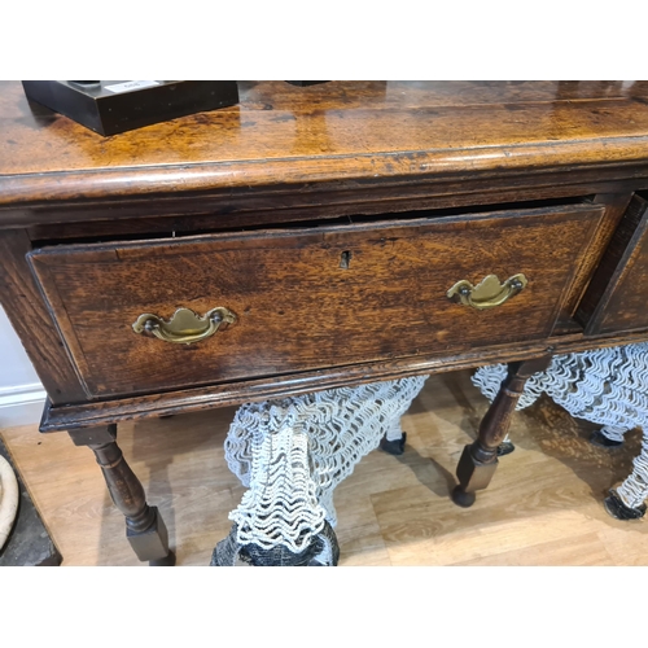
How long is the drawer front at (306, 294) at its longest point?
=> 56.7 cm
need distance the drawer front at (306, 294) to the brass drawer handle at (184, 325)
=> 13.3 cm
From the camera's point of view, is the turned wooden leg at (493, 433) or the drawer front at (306, 294) farther away?
=> the turned wooden leg
How long is the brass drawer handle at (184, 325) from one end to the other?
=> 10.7 cm
